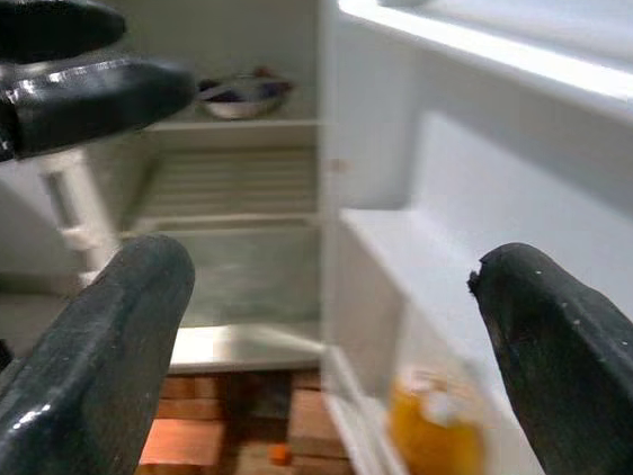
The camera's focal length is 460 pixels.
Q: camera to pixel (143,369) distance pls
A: approx. 74 millimetres
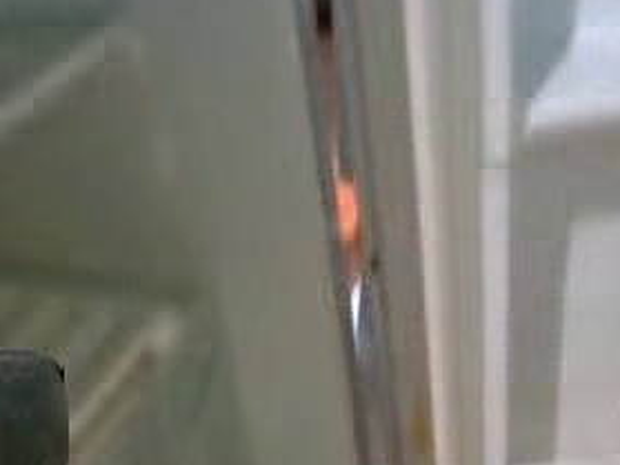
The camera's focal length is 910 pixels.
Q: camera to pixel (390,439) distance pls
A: approx. 581 millimetres
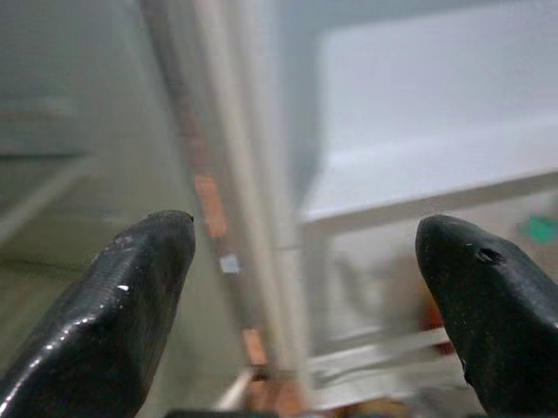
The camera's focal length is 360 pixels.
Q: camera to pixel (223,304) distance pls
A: approx. 482 millimetres
